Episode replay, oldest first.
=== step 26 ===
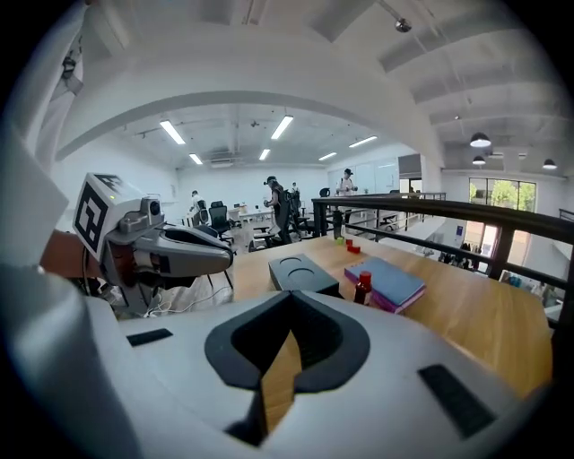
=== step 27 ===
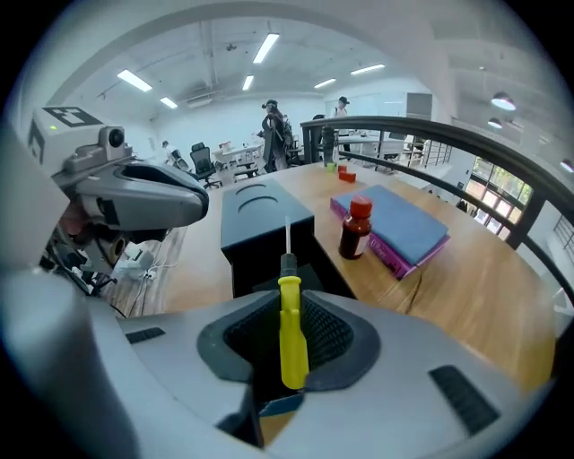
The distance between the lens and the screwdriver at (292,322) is 9.3 centimetres.
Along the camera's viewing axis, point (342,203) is 29.2 centimetres out.
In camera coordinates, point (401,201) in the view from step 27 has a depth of 26.5 centimetres.
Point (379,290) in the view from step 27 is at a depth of 16.7 centimetres.
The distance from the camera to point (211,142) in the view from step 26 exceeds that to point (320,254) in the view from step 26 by 314.0 centimetres.
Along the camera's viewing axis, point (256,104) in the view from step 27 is 390.2 centimetres out.
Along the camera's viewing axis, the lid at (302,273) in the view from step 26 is 41.2 centimetres out.
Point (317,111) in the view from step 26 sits 142.5 centimetres from the camera.
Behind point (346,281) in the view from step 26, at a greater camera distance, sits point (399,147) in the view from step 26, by 312.7 centimetres.
